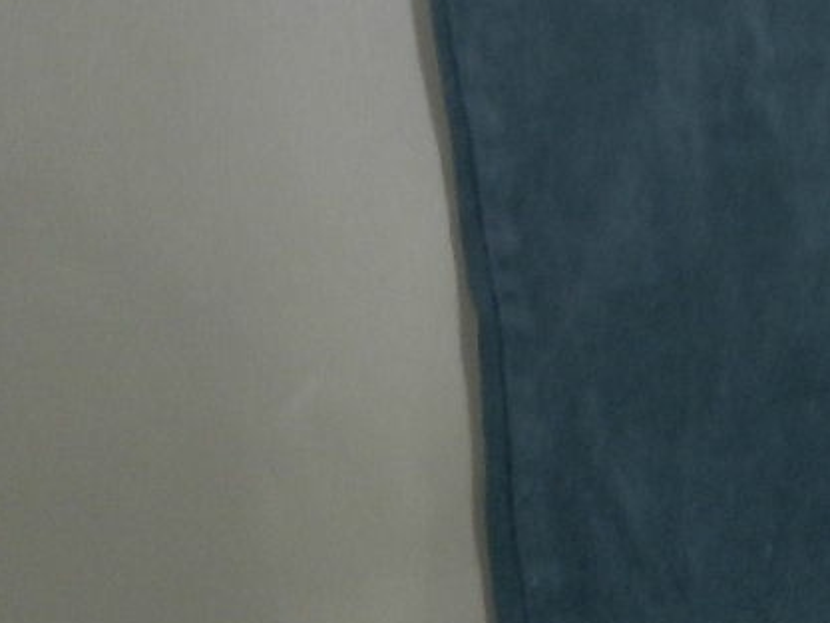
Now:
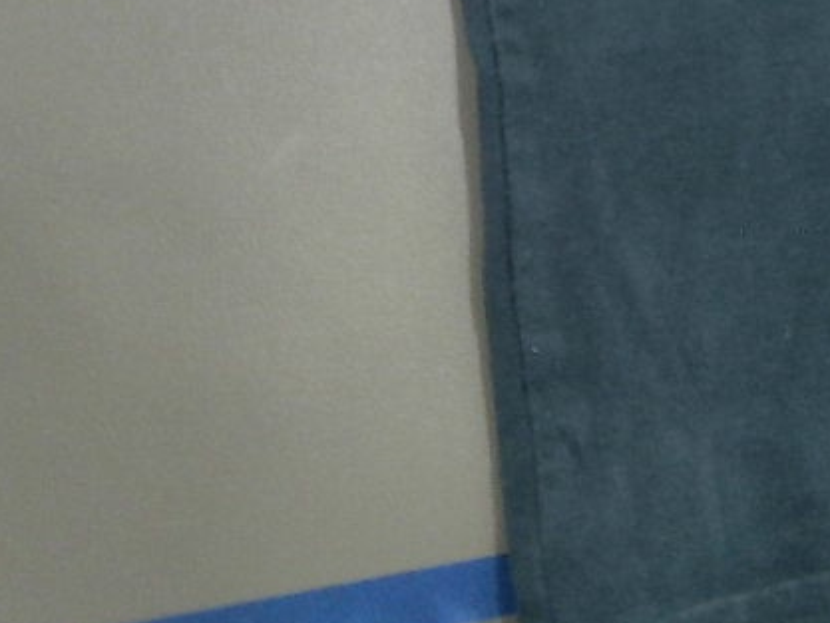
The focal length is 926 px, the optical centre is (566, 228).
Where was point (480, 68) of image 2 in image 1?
[481, 312]
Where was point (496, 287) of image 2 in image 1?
[496, 519]
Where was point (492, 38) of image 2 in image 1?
[492, 284]
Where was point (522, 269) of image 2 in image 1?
[520, 501]
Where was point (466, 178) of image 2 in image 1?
[469, 416]
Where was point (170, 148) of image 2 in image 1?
[200, 402]
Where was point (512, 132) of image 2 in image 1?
[510, 371]
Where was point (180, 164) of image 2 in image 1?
[209, 417]
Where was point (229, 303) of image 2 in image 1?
[253, 546]
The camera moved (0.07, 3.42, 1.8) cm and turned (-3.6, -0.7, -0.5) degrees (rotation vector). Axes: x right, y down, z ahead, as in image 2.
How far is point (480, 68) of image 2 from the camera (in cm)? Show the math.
Same point in image 1: (481, 312)
Lens distortion: small
Without the rotation = (481, 312) rotated by (3.6, 0.7, 0.5) degrees = (492, 253)
Disparity in y = 253 - 68 = 185 px
Pixels from centre = 253 - 228 = 25 px
Depth = (focal length * move down - pixels from centre * move ahead) / disparity = (926 * 3.42 - 25 * 1.8) / 185 = (3166.92 - 45) / 185 = 3121.92 / 185 = 16.9 cm
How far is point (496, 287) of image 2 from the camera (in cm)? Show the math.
Same point in image 1: (496, 519)
Lens distortion: small
Without the rotation = (496, 519) rotated by (3.6, 0.7, 0.5) degrees = (506, 455)
Disparity in y = 455 - 287 = 168 px
Pixels from centre = 455 - 228 = 227 px
Depth = (focal length * move down - pixels from centre * move ahead) / disparity = (926 * 3.42 - 227 * 1.8) / 168 = (3166.92 - 408.6) / 168 = 2758.32 / 168 = 16.4 cm
